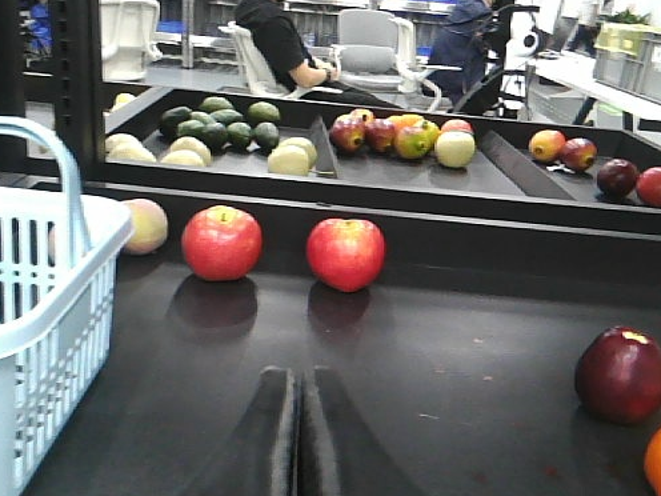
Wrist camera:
The spot at 420,420 — depth (mm)? A rough figure will do.
=> 602 millimetres.
Which is the far one, the spot at 516,455 or the spot at 327,238?
=> The spot at 327,238.
How much distance lies between the spot at 572,242 and the spot at 420,420, point to point (mm)? A rough figure will do.
=> 450 millimetres.
Is the spot at 525,426 farther from the camera than the spot at 572,242?
=> No.
The spot at 653,359 — depth (mm)? A rough figure will do.
=> 605 millimetres.
Camera-to-spot at 259,160 range (mm)? A rough figure will do.
=> 1371 millimetres.
If I drew a straight line from the spot at 259,160 to the spot at 327,238, how long would it be (mm)? A rough figure will do.
=> 599 millimetres.
